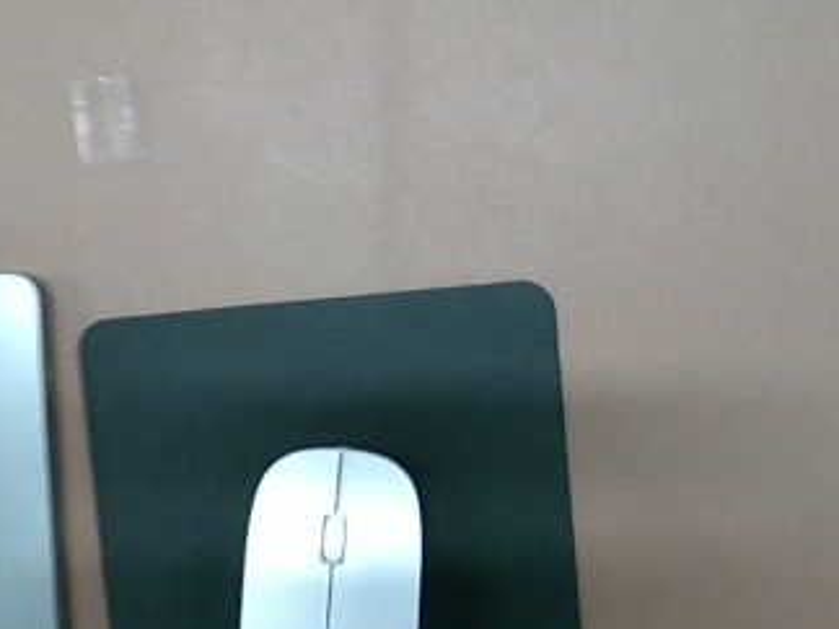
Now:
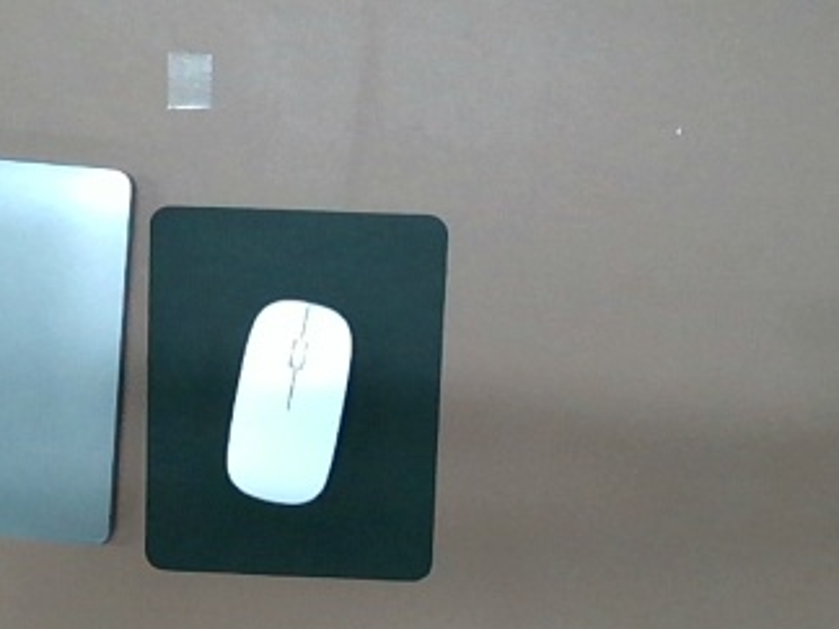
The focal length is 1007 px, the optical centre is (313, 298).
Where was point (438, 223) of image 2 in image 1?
[538, 293]
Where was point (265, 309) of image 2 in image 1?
[273, 467]
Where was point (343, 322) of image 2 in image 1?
[401, 474]
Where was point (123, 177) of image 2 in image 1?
[25, 283]
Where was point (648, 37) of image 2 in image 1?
out of view
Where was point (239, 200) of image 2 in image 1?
[212, 296]
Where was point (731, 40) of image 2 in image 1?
out of view
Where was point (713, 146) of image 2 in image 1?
out of view
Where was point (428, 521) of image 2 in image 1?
out of view
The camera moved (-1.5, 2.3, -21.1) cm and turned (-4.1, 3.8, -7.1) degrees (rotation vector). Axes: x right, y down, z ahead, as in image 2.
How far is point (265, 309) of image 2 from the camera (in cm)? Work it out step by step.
Match in image 1: (273, 467)
Lens distortion: small
Corrected for the turn = (273, 467) rotated by (4.1, -3.8, 7.1) degrees = (191, 384)
Disparity in y = 384 − 309 = 75 px
Pixels from centre = 384 − 298 = 86 px
Depth = (focal length × move down − pixels from centre × move ahead) ÷ disparity = (1007 × 2.3 − 86 × (-21.1)) ÷ 75 = (2316.1 − (-1814.6)) ÷ 75 = 4130.7 ÷ 75 = 55.1 cm
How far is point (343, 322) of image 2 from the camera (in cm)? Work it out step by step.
Match in image 1: (401, 474)
Lens distortion: small
Corrected for the turn = (401, 474) rotated by (4.1, -3.8, 7.1) degrees = (316, 406)
Disparity in y = 406 − 322 = 84 px
Pixels from centre = 406 − 298 = 108 px
Depth = (focal length × move down − pixels from centre × move ahead) ÷ disparity = (1007 × 2.3 − 108 × (-21.1)) ÷ 84 = (2316.1 − (-2278.8)) ÷ 84 = 4594.9 ÷ 84 = 54.7 cm
